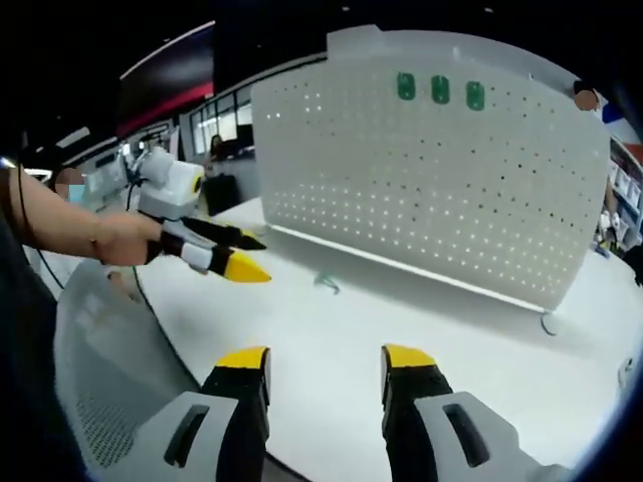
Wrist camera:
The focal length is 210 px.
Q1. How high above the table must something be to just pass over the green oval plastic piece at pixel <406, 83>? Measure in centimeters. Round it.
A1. 33 centimetres.

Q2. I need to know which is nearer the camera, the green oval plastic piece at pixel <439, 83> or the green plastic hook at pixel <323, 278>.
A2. The green oval plastic piece.

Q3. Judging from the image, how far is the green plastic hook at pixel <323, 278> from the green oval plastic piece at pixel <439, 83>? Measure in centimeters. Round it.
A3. 37 centimetres.

